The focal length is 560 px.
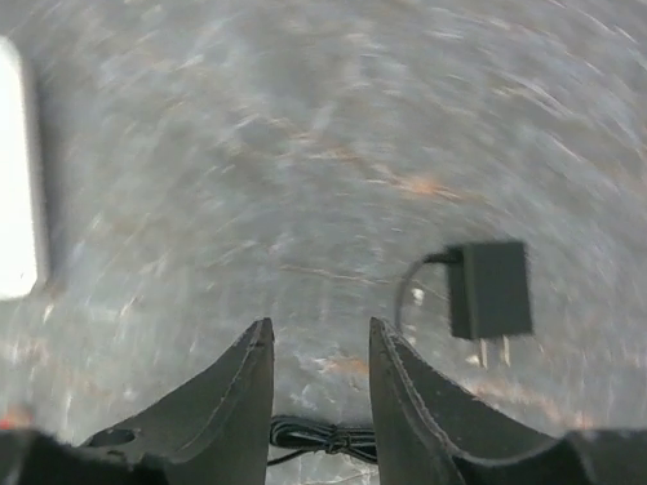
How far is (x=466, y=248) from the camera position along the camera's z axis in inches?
10.81

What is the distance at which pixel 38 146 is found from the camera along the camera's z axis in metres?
0.251

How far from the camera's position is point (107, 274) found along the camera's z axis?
259 millimetres

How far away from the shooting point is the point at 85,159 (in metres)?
0.260

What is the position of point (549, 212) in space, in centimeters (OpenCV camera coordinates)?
(12.7, -1.7, 31.3)

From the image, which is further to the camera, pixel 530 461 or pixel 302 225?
pixel 302 225

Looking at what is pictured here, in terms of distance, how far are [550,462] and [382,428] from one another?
7.1 cm

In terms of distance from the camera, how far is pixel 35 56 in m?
0.259

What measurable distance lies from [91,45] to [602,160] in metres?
0.281

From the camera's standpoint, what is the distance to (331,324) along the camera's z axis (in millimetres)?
281

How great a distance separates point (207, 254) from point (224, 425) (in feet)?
0.647

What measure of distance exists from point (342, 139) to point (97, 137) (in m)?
0.118

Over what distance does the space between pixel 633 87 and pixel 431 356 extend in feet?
0.664

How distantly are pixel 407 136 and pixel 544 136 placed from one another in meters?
0.083

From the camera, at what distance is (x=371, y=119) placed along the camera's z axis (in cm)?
29.3

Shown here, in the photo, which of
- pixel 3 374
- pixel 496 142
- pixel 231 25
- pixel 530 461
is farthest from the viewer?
pixel 496 142

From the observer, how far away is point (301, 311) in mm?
278

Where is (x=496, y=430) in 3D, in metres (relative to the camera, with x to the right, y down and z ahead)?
(0.024, 0.026, 0.075)

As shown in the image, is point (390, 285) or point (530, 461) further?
point (390, 285)

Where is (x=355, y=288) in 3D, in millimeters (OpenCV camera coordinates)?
(17, 24, 285)

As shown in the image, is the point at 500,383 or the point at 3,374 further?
the point at 500,383

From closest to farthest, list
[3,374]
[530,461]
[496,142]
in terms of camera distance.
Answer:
[530,461]
[3,374]
[496,142]

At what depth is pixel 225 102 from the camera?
0.277 meters
